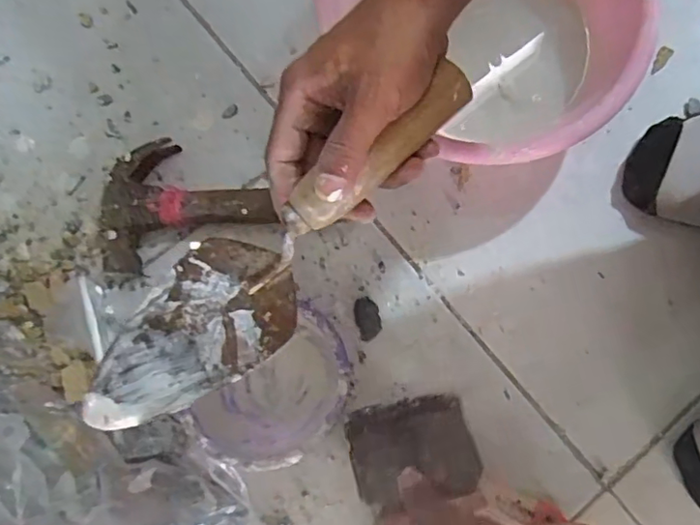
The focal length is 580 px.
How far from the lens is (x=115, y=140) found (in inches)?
22.65

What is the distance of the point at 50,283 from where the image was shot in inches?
21.60

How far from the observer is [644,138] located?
49.4 cm

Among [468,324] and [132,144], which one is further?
[132,144]

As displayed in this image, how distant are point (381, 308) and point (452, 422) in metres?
0.114

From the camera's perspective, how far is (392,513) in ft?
1.386

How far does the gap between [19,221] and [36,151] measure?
0.220 feet

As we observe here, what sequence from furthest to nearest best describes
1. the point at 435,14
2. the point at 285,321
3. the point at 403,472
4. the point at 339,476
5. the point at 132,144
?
1. the point at 132,144
2. the point at 339,476
3. the point at 403,472
4. the point at 285,321
5. the point at 435,14

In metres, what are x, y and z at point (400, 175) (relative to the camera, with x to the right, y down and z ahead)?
(0.031, -0.052, 0.342)

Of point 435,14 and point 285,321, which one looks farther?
point 285,321

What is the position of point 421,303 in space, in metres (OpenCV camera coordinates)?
(0.065, 0.036, 0.507)

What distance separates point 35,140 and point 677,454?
0.639 metres

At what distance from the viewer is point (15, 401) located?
0.519 m

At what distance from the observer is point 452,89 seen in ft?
1.075

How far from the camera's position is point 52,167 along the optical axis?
0.576 meters

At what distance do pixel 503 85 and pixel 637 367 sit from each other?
0.283 m

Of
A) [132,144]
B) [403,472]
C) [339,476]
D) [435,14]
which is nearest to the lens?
[435,14]

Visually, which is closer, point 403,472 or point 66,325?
point 403,472

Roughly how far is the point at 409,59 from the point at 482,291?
25.5 centimetres

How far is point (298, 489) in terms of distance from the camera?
0.493 meters

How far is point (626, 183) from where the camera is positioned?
48.6cm

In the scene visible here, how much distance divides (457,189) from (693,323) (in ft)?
0.796

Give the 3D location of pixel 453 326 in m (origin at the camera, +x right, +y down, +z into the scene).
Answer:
(0.093, 0.056, 0.500)
